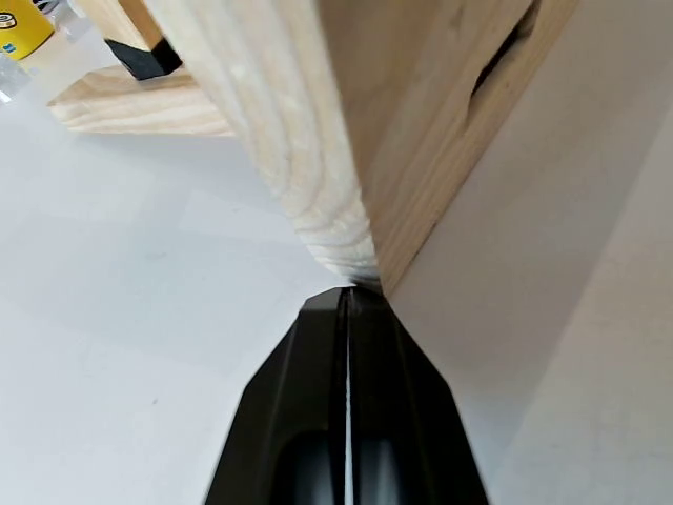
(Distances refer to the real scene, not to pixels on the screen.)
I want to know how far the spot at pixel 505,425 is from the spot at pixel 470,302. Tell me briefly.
Estimated: 1.3 inches.
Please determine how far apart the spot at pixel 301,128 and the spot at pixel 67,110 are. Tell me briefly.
I get 9.0 inches.
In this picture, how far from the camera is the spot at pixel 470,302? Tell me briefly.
The spot at pixel 470,302 sits about 3.7 inches away.
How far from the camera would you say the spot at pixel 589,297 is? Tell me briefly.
Somewhere near 3.5 inches.
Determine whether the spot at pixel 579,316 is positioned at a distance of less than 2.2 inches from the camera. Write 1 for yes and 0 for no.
0
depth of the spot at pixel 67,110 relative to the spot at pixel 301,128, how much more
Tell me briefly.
I'd say 5.5 inches.
